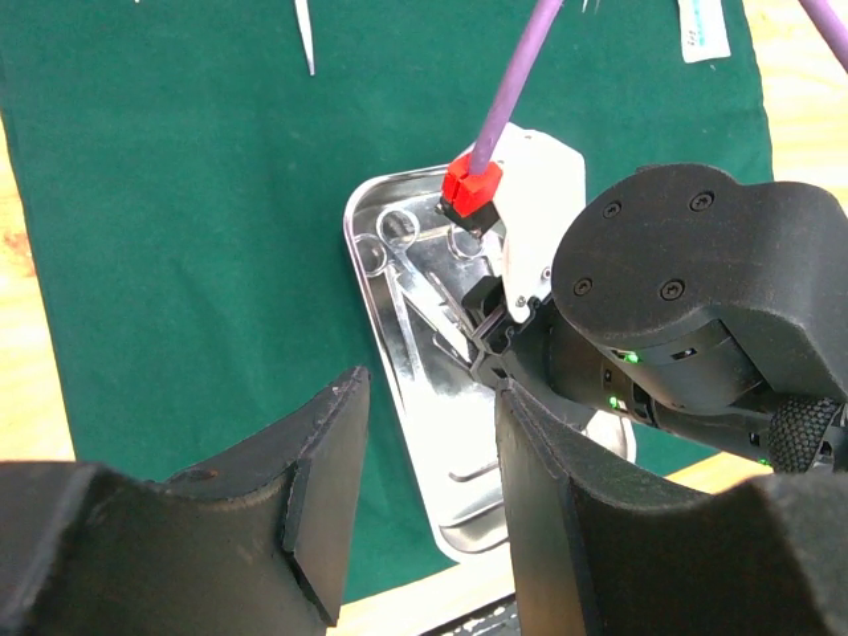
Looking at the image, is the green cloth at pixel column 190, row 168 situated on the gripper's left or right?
Left
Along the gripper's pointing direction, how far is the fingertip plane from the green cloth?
~18 centimeters
